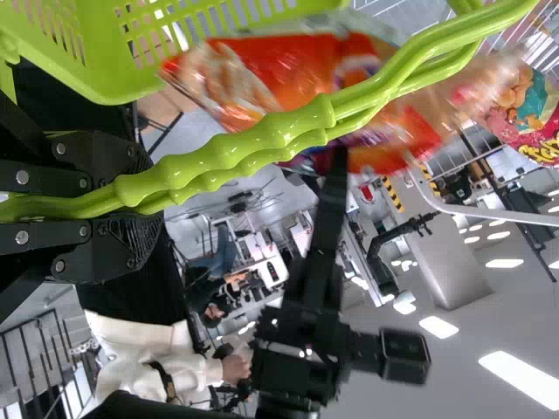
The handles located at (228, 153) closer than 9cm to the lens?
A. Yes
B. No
B
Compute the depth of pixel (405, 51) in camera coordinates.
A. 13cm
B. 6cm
A
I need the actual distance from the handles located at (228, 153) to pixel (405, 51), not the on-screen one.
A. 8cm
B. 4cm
A
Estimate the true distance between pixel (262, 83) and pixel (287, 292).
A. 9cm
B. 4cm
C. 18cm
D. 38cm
C
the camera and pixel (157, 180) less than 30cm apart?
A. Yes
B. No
A
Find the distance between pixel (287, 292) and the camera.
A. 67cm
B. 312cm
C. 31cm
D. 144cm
C
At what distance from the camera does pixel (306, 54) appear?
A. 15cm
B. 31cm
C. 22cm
C
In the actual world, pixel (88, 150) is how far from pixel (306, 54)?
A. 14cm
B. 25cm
A
